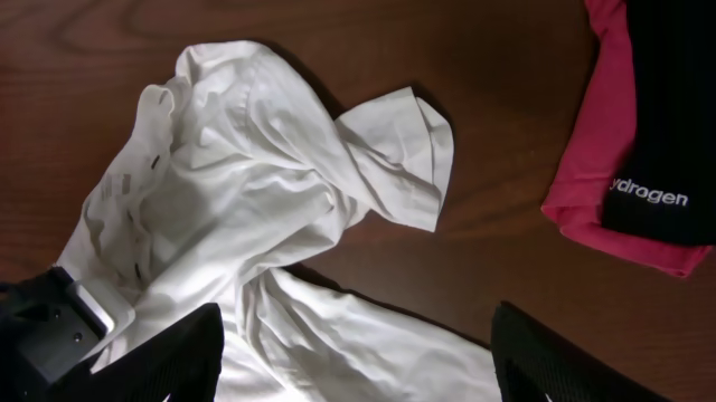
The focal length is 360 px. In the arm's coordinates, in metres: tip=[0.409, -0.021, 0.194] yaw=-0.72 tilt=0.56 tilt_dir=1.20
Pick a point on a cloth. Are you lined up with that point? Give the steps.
Cloth: pixel (242, 179)
Where the gripper would land: (409, 266)
Gap right in the picture ≈ -0.148 m
Gap up in the picture ≈ 0.075 m
Picture right, in the arm's axes = (cos(yaw), sin(yaw)) = (cos(-0.72), sin(-0.72)) = (0.752, -0.659)
Picture up, in the arm's axes = (-sin(yaw), cos(yaw)) = (0.659, 0.752)
Move = gap right × picture right + gap up × picture up = -0.148 × (0.752, -0.659) + 0.075 × (0.659, 0.752) = (-0.062, 0.154) m
Goal = tip + move = (0.409, -0.021) + (-0.062, 0.154) = (0.347, 0.133) m
Distance to move = √((-0.062)² + 0.154²) = 0.166 m
Lined up (within 0.02 m)? 0.166 ≥ 0.02, so no
